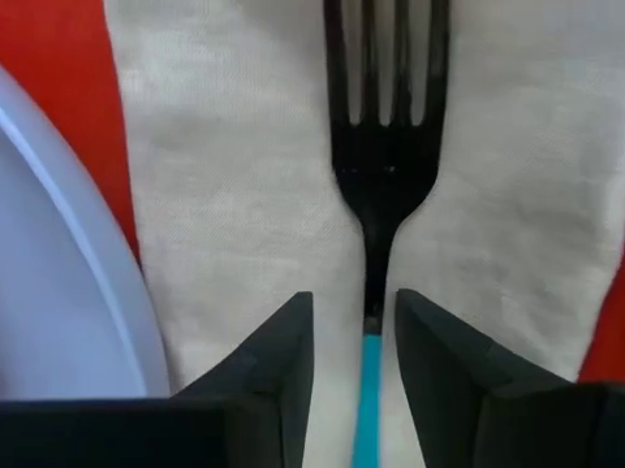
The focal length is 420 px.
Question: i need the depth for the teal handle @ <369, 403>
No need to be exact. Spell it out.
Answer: Twelve centimetres

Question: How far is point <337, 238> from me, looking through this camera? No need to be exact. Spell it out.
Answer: Eleven centimetres

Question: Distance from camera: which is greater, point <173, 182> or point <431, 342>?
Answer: Point <173, 182>

